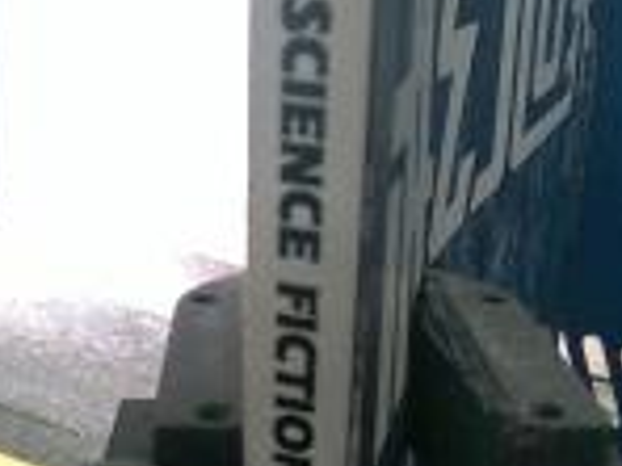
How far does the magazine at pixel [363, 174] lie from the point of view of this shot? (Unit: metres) That's 0.061 metres.
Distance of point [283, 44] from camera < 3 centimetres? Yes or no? no
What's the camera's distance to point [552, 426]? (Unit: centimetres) 7.1 centimetres.
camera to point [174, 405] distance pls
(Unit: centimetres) About 7.8 centimetres.
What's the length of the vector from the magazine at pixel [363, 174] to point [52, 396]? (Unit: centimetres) approx 143.7 centimetres
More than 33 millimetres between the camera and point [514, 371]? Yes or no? yes
